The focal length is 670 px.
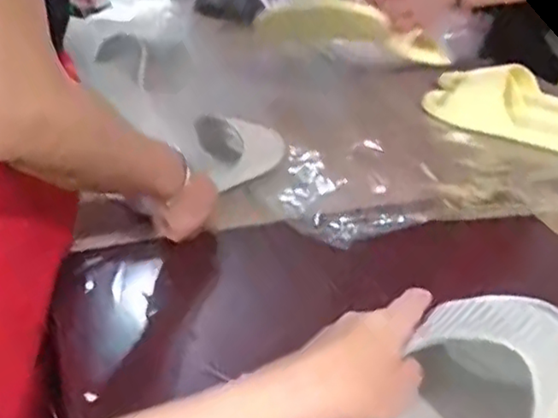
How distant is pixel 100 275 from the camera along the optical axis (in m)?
0.657

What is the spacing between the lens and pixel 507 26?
1283 millimetres

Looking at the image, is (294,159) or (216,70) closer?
(294,159)

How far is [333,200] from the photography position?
76.7 cm

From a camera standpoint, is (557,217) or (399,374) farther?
(557,217)

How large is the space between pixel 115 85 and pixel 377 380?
22.14 inches

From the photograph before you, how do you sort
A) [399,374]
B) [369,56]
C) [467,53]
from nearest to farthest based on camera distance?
1. [399,374]
2. [369,56]
3. [467,53]

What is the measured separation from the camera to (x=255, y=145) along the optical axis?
2.818ft

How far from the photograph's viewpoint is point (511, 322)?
437mm

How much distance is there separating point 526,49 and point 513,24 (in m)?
0.060

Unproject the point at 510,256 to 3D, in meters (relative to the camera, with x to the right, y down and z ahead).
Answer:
(0.260, 0.053, 0.754)

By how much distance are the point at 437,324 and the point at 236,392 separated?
0.150m

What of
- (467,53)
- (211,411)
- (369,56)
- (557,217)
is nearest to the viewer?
(211,411)

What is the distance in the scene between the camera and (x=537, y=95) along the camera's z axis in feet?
3.580

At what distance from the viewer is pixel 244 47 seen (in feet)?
4.517

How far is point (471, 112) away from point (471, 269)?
369 millimetres

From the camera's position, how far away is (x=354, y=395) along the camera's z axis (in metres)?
0.380

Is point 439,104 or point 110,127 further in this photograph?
point 439,104

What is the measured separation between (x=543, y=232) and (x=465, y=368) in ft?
1.290

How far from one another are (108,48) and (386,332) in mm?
524

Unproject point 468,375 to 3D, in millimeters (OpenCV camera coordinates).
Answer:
(126, 111, 446)

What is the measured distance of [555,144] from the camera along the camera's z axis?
102.9 centimetres

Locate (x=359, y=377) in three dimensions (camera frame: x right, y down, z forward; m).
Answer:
(0.046, 0.097, 0.384)
